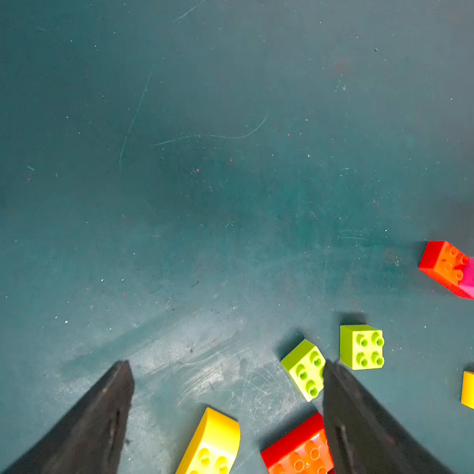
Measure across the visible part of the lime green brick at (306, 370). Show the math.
True size ~ 3.2 cm
Edge pixels: (292, 380), (324, 358)
Size in pixels = sqrt((324 - 292)**2 + (380 - 358)**2) = 39 px
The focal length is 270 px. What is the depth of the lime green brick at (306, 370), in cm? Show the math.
Depth = focal length * true size / size in pixels = 270 * 3.2 / 39 = 22.2 cm
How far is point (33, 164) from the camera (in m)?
0.203
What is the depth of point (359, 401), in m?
0.073
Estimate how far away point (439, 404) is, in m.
0.271
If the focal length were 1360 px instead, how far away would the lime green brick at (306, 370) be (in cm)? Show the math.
Depth = focal length * true size / size in pixels = 1360 * 3.2 / 39 = 111.6 cm
